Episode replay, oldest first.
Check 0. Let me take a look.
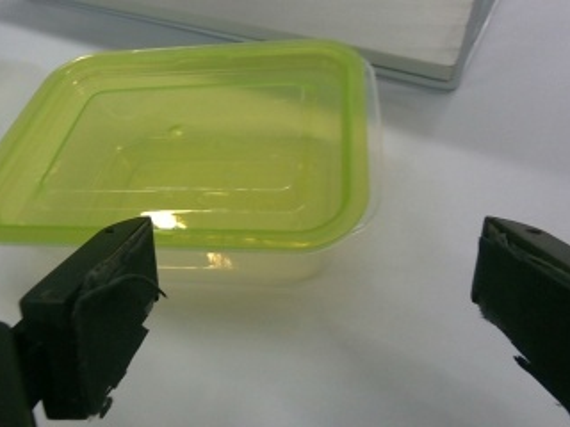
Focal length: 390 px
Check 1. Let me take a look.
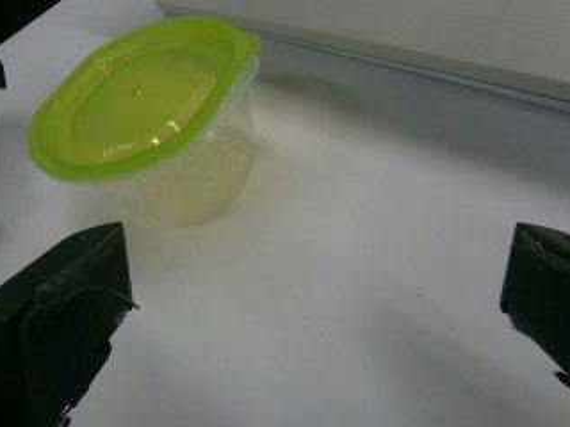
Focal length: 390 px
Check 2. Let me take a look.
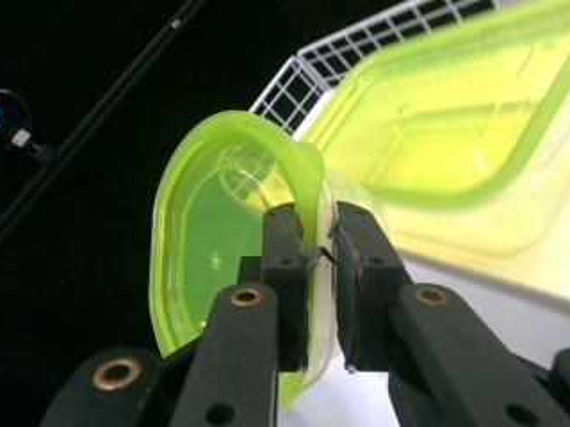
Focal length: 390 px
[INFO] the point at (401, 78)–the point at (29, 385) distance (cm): 132.6
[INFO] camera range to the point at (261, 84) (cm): 126.7
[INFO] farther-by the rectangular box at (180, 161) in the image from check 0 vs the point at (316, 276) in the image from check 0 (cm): 4.7
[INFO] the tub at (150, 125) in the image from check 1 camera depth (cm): 16.0
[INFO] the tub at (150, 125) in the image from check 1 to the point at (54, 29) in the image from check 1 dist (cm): 33.9
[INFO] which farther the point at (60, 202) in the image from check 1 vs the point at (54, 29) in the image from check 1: point at (54, 29) in the image from check 1
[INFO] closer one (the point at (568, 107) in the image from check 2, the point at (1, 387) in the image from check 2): point at (568, 107) in the image from check 2
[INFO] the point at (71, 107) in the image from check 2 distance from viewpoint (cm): 103.6
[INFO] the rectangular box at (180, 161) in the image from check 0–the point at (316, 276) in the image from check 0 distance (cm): 10.2
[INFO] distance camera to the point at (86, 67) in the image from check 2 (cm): 103.4
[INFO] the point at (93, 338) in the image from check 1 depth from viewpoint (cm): 7.3
